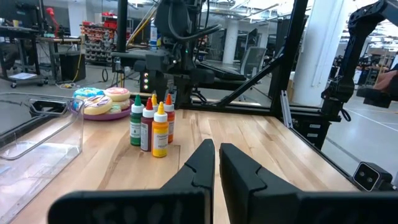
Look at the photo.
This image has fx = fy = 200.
Which way to the food coloring at (149,123) from the tool tip, left or right?
Answer: Left.
how far till the fingertips are even with the food coloring at (149,123)
In centimetres, please. A rough figure will do.
Answer: 30 centimetres.
